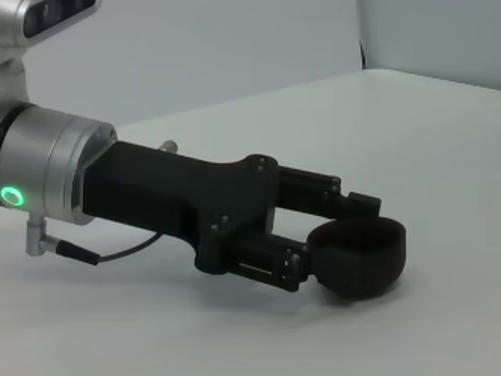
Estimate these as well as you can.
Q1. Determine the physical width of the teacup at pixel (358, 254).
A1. approximately 5.0 cm

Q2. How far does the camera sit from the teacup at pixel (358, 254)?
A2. approximately 44.8 cm

